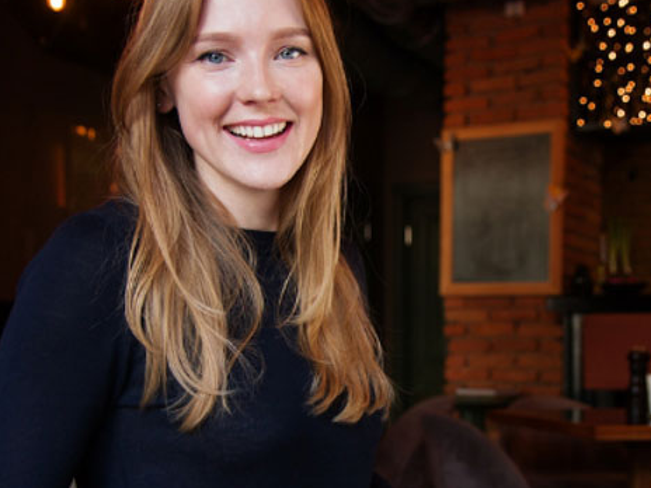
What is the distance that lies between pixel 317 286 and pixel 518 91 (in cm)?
528

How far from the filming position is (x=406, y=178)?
9709mm

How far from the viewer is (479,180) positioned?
6.25 metres

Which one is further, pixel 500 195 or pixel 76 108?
pixel 76 108

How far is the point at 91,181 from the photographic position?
8.75 meters

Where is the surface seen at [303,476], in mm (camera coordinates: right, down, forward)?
(-22, 243, 1029)

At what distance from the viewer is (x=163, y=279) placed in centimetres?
99

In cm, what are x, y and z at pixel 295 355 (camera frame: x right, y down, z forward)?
(-3, 12, 107)

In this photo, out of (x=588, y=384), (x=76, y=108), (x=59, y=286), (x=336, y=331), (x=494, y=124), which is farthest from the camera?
(x=76, y=108)

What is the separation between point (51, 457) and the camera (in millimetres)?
878

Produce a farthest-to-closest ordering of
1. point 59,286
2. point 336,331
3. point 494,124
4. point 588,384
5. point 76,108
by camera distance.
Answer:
point 76,108, point 494,124, point 588,384, point 336,331, point 59,286

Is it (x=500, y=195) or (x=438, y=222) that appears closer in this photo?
(x=500, y=195)

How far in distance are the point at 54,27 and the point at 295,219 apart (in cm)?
447

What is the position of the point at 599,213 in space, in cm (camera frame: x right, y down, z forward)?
(188, -21, 662)

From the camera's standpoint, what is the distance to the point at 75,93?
862 cm

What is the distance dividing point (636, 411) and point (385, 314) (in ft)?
21.2

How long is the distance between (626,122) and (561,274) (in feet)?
3.51

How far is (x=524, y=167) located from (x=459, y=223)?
571 mm

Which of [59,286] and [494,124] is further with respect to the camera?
[494,124]

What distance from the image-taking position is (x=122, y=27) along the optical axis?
5555mm

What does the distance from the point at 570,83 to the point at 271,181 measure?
5397 mm

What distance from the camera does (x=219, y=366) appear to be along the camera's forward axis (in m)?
0.97

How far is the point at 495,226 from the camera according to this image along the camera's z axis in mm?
6183
